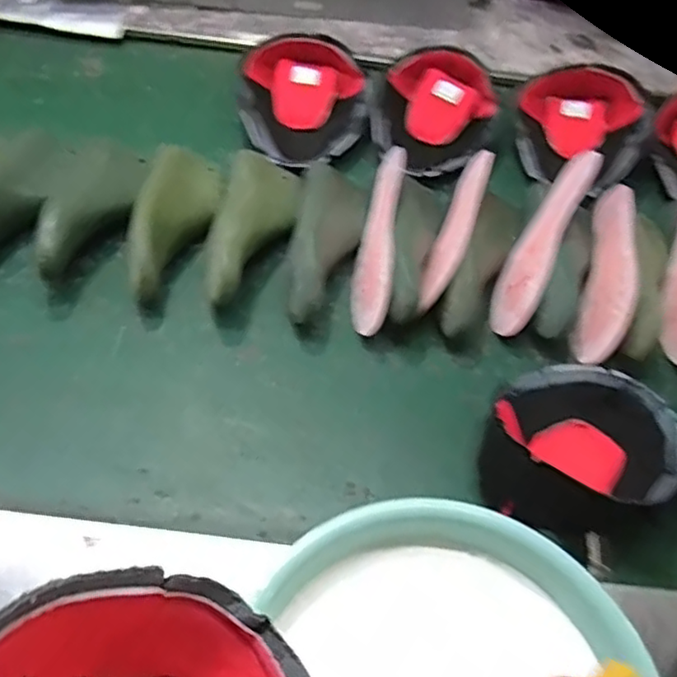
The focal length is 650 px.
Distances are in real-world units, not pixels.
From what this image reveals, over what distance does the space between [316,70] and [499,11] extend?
1.359ft

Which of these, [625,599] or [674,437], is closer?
[625,599]

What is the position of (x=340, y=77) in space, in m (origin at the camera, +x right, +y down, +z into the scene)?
(0.003, -0.385, 0.952)

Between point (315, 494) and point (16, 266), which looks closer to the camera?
point (315, 494)

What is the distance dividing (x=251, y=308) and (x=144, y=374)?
146 millimetres

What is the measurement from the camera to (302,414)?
70.9cm

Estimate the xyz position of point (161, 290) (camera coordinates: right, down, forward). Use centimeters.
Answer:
(-21.3, -5.8, 78.0)

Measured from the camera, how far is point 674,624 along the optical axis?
589mm

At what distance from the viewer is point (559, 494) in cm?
63.5

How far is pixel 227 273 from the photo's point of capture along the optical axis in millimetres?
720

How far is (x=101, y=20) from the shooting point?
1.02 metres

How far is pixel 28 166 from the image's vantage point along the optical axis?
0.77m

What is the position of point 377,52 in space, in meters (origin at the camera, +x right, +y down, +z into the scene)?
(0.064, -0.469, 1.060)

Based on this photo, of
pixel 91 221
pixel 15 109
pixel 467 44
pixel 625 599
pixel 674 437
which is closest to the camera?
pixel 625 599

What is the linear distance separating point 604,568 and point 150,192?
0.65 metres

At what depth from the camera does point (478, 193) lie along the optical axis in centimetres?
78.1

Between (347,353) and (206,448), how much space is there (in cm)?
19.3

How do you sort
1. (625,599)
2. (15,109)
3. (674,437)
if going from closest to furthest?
(625,599), (674,437), (15,109)

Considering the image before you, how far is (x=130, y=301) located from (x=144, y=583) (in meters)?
0.51

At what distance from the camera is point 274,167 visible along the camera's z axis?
84.3cm

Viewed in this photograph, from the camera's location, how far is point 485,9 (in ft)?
3.75

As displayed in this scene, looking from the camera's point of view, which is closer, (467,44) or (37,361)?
(37,361)

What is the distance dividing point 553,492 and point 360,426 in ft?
0.67
